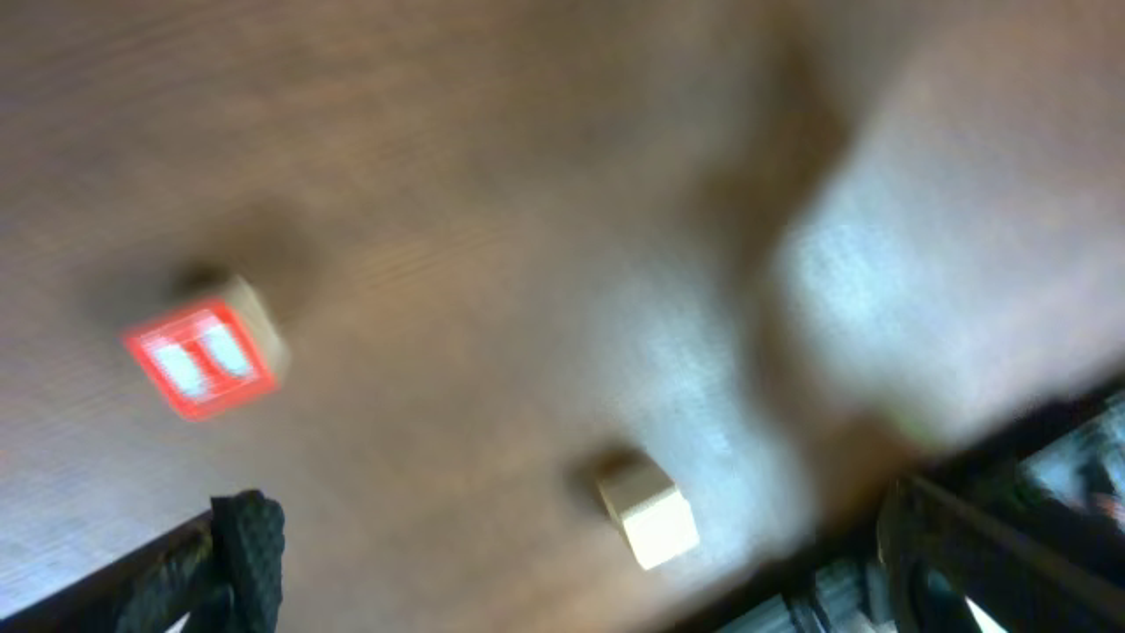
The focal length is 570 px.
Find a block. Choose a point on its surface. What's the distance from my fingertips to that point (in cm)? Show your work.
Where the fingertips would meet: pixel (557, 519), depth ≈ 9.5 cm
Block: pixel (645, 503), depth ≈ 25.7 cm
Forward = object depth − fingertip depth = 25.7 − 9.5 = 16.2 cm
Right of the fingertips ≈ 3.8 cm
Down from the fingertips ≈ 5.0 cm
Distance = √(forward² + right² + down²) = √(16.2² + 3.8² + 5.0²) = 17.4 cm
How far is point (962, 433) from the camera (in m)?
0.356
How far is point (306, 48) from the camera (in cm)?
18.4
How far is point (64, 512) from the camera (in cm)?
20.4
